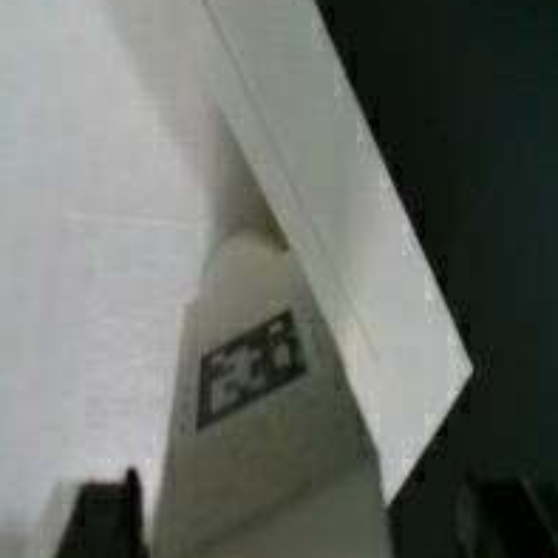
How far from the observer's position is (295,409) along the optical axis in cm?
7.2

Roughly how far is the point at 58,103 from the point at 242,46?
2.31 inches

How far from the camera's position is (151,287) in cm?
14.0

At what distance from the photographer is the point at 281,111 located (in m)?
0.112

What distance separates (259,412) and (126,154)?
0.079m

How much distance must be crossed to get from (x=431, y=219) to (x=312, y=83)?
0.061m

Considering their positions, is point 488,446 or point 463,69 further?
point 488,446

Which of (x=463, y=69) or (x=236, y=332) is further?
(x=463, y=69)

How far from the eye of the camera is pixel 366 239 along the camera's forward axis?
12.0 cm

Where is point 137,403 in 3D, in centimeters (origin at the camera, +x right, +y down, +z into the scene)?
(-4.6, 2.3, 14.5)

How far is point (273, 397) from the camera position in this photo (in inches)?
3.01

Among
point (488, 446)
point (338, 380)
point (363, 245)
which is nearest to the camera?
point (338, 380)

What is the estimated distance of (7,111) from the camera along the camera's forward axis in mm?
127

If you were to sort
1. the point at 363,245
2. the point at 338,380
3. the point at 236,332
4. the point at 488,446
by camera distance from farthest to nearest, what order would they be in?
the point at 488,446, the point at 363,245, the point at 236,332, the point at 338,380

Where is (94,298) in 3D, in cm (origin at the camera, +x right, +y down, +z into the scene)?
(-5.7, 0.3, 13.8)

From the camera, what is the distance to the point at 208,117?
13.5cm

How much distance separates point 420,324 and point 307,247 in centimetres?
3.5

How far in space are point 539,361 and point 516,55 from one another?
6.3 cm

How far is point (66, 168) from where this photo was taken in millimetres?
131

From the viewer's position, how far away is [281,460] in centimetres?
6.5

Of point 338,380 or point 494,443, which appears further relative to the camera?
point 494,443

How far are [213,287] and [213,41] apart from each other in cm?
4.3

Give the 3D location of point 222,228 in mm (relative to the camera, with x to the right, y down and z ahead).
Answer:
(-18, -9, 140)
